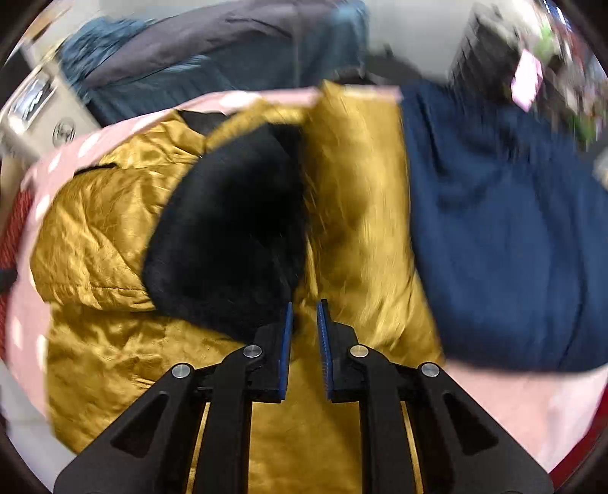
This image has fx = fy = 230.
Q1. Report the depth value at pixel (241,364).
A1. From the viewpoint of this photo, pixel (241,364) is 6.6 centimetres away.

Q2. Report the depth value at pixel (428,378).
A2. From the viewpoint of this photo, pixel (428,378) is 5.7 centimetres away.

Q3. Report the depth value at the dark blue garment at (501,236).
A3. From the viewpoint of this photo, the dark blue garment at (501,236) is 14.2 centimetres away.

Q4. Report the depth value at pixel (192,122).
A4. From the viewpoint of this photo, pixel (192,122) is 29.8 centimetres away.

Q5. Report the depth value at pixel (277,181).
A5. From the viewpoint of this photo, pixel (277,181) is 16.0 centimetres away.

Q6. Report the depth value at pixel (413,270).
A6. From the viewpoint of this photo, pixel (413,270) is 14.1 centimetres away.

